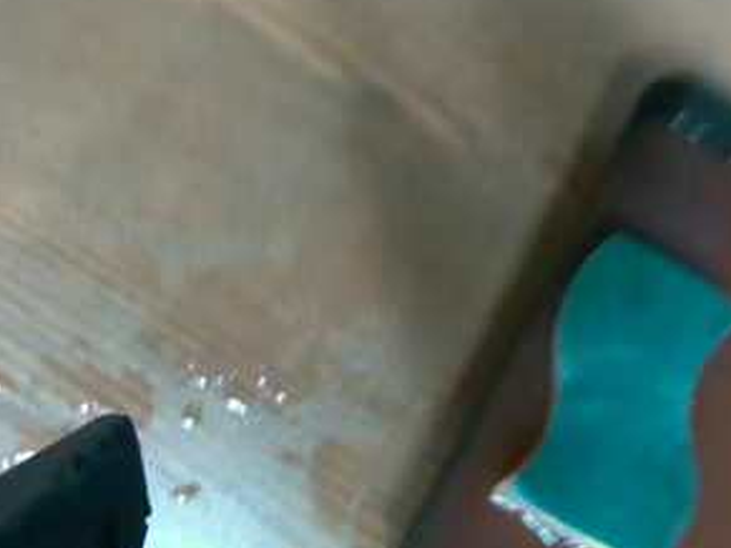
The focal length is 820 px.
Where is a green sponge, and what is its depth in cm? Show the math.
Location: (604, 483)
Opposite edges: (579, 544), (678, 262)
Span in pixels = sqrt((678 - 579)**2 + (544 - 262)**2) = 299 px
Actual span ~ 11.8 cm
Depth = focal length * actual span / span in pixels = 820 * 11.8 / 299 = 32.4 cm
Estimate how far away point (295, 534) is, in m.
0.32
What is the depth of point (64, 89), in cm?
35.3
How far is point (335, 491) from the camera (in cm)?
32.6
